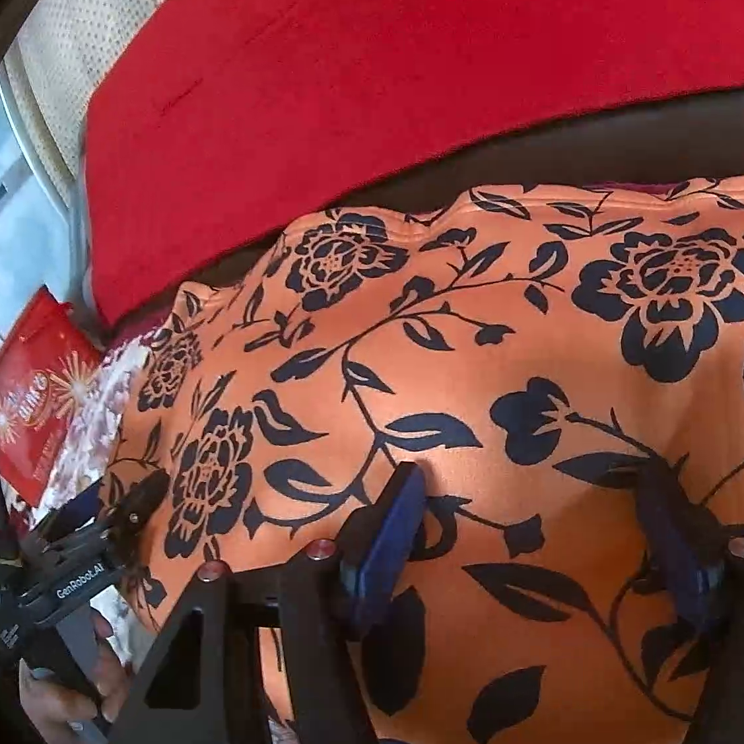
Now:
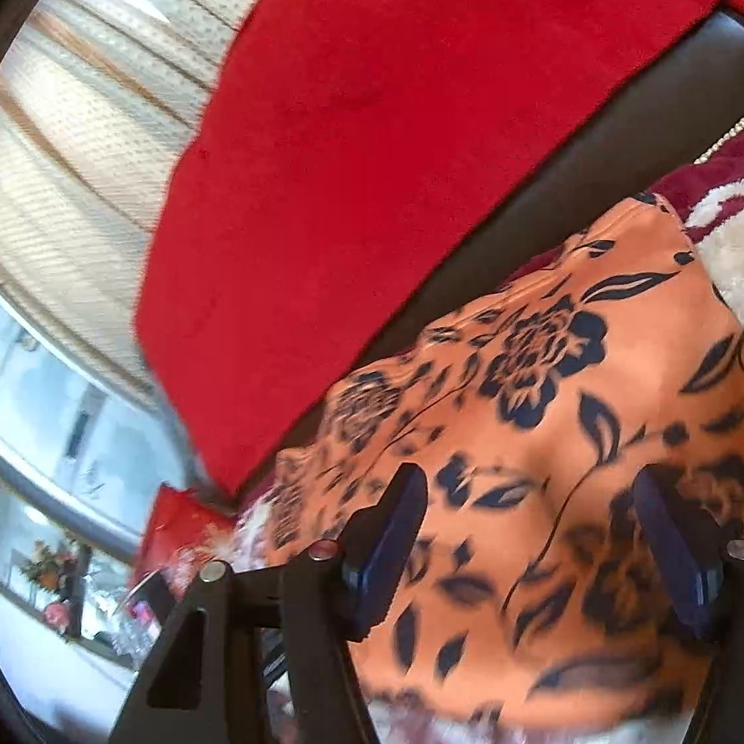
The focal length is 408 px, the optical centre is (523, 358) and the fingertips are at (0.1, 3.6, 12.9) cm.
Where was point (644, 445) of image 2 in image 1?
out of view
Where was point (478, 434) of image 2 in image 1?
[582, 363]
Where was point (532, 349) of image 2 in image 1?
[676, 272]
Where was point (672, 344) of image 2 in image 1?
out of view
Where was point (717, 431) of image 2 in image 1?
out of view
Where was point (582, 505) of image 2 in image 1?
[743, 495]
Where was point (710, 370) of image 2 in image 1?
out of view
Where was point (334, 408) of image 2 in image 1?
[290, 243]
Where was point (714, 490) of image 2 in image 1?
out of view
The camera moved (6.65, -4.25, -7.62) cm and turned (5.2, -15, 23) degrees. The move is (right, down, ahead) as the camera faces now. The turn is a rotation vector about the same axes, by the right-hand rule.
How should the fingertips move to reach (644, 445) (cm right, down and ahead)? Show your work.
Match in image 1: out of view, so can't triangulate
Estimated depth: about 13.8 cm
Right of the camera: about 4.3 cm
Down from the camera: about 3.1 cm
Offset = (right, down, depth) - fingertips = (4.3, 3.1, 13.8) - (0.1, 3.6, 12.9) = (4.2, -0.5, 0.9) cm
Is that point where the fingertips would close? maybe
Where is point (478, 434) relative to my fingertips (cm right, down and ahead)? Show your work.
Match in image 1: (582, 363)
Lens distortion: small
Corrected for the turn = (582, 363) rotated by (-5.2, 15, -23) degrees = (700, 353)
Disparity in x = 700 - 478 = 222 px
Pixels from centre = 700 - 523 = 177 px
Depth = (focal length * move right - pixels from centre * move ahead) / disparity = (408 * 6.65 - 177 * (-7.62)) / 222 = (2713.2 - (-1348.74)) / 222 = 4061.94 / 222 = 18.3 cm
Right of the camera = (x - centre x) * depth / focal length = (478 - 523) * 18.3 / 408 = -2.0 cm
Down from the camera = (y - centre y) * depth / focal length = (434 - 358) * 18.3 / 408 = 3.4 cm
Offset = (right, down, depth) - fingertips = (-2.0, 3.4, 18.3) - (0.1, 3.6, 12.9) = (-2.1, -0.2, 5.4) cm
Is that point where the fingertips would close? no
